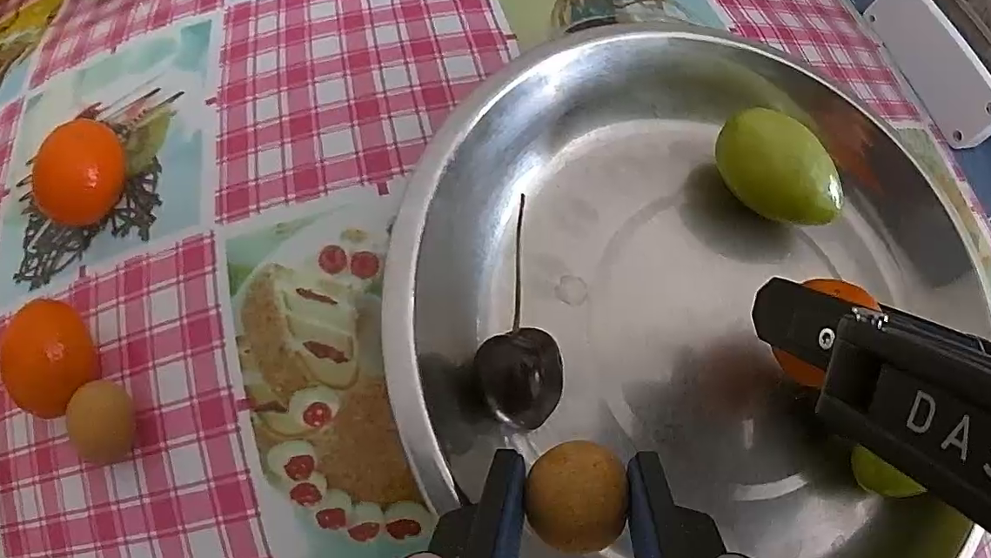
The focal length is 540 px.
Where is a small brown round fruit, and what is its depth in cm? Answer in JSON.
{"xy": [577, 483], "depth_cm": 10.8}
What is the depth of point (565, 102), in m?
0.171
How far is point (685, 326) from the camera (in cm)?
17.6
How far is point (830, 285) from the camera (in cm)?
14.8
